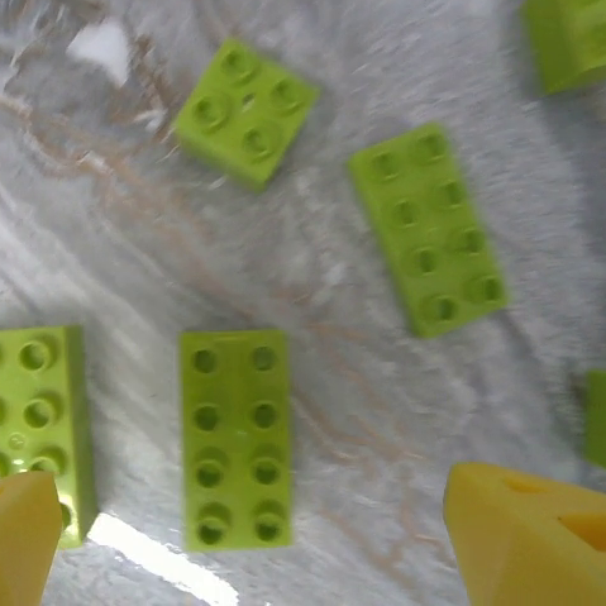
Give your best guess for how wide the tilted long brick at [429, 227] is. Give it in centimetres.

roughly 3.1 centimetres

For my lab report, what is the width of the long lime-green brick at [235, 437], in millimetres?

roughly 31 millimetres

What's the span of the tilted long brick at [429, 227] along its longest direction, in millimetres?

roughly 63 millimetres

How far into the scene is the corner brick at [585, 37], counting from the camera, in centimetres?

roughly 14.9 centimetres

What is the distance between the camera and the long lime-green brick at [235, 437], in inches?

roughly 5.6 inches

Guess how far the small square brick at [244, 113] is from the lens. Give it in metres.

roughly 0.142 metres

